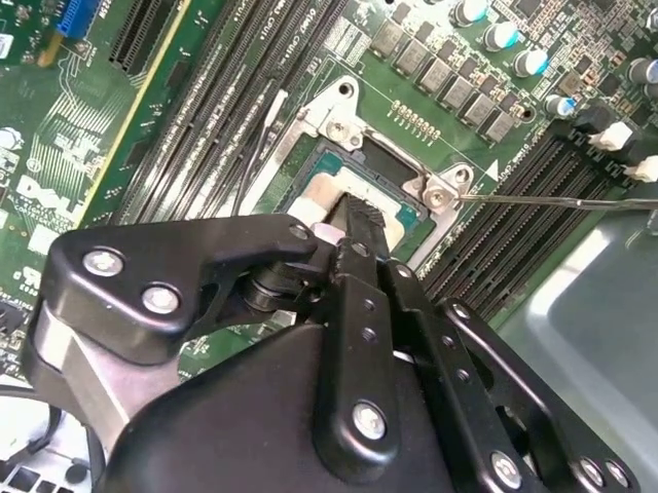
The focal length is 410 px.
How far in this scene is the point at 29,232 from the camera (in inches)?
6.46

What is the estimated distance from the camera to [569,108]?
146mm

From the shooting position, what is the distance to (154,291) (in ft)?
0.234

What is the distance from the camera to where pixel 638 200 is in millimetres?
162

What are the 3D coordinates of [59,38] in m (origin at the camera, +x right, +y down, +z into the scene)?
(-0.088, -0.067, 0.132)

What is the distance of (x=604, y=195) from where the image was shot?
0.166 metres

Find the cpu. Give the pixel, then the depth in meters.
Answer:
(317, 195), 0.156 meters

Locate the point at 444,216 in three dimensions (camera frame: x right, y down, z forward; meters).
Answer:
(0.048, -0.011, 0.166)

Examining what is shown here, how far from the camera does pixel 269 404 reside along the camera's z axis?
0.218 ft

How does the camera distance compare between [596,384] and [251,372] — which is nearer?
[251,372]

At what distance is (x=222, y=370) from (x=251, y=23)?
0.119 metres

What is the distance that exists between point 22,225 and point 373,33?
156 mm

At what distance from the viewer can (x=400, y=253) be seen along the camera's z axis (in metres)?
0.171

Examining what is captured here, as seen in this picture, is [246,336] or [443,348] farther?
[246,336]

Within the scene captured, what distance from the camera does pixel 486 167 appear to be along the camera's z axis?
0.529 ft

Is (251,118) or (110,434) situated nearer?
(110,434)

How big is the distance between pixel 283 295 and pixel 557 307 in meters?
0.127

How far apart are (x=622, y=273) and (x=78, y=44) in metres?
0.218
